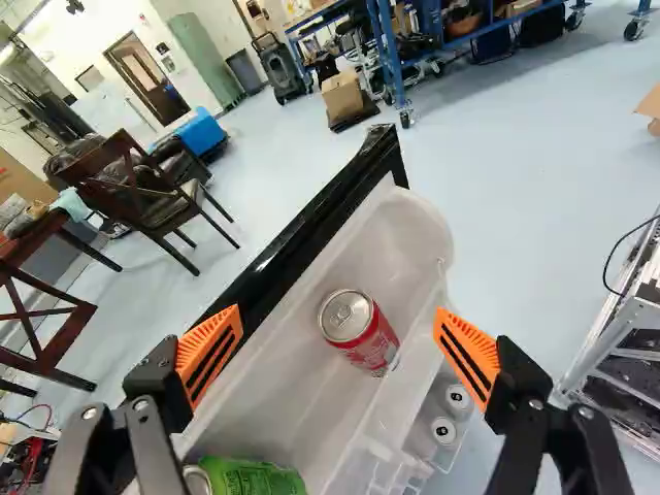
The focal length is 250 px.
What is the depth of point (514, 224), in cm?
108.0
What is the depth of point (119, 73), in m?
4.767
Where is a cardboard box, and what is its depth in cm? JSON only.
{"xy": [340, 90], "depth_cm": 241.5}
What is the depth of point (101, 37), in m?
4.349
